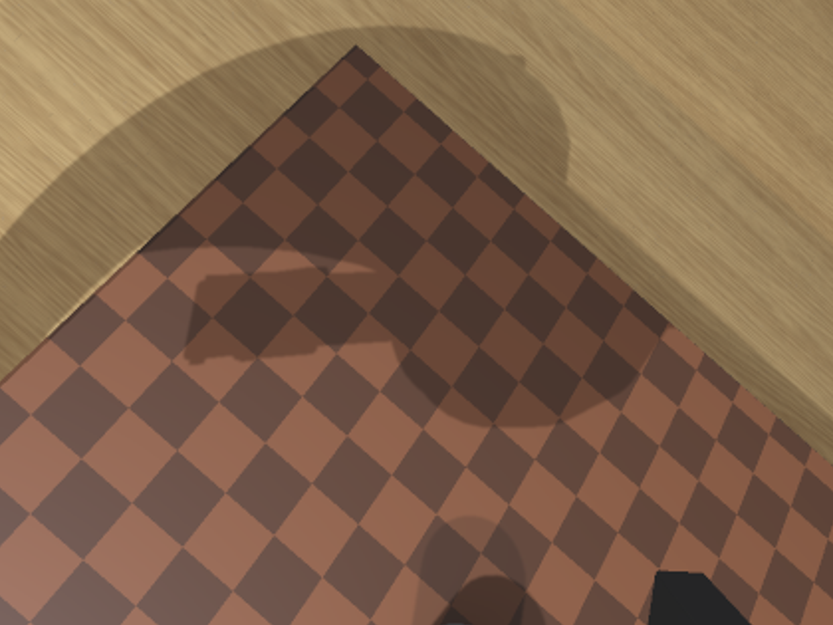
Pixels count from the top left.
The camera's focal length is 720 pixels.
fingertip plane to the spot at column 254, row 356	16.5cm
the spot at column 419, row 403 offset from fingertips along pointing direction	17.7cm
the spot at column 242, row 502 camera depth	26.2cm
